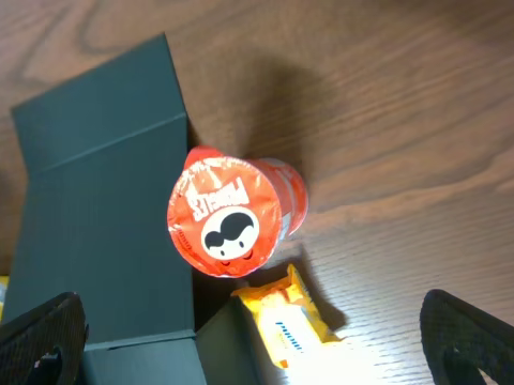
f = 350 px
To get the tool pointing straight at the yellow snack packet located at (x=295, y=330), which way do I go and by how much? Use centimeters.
Shift 3.6 cm to the right and 13.7 cm down.
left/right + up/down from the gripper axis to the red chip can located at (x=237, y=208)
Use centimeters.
To center the red chip can located at (x=237, y=208) on the tool axis, the gripper moves 0.7 cm to the left and 2.2 cm down.
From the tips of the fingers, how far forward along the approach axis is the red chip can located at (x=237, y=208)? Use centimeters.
10.8 cm in the pointing direction.
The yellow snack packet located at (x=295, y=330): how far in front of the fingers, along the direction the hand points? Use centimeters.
Approx. 12.6 cm.
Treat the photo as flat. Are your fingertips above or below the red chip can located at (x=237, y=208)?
The fingertips appear below the red chip can located at (x=237, y=208) in the photo.
